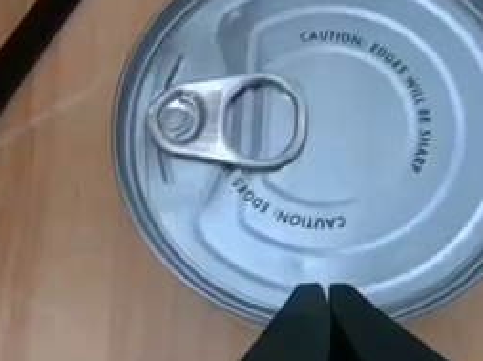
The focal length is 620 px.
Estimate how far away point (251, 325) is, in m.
0.151
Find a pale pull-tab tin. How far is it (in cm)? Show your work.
Location: (188, 115)
Opposite edges: (147, 121), (306, 121)
Span in the image = 306 − 147 = 159 px
Actual span ≈ 3.6 cm
Distance from the camera = focal length × actual span / span in the image = 620 × 3.6 / 159 = 14.0 cm
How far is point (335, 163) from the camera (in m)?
0.137
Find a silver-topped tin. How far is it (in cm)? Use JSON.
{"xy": [365, 188], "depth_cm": 13.5}
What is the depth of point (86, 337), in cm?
15.2
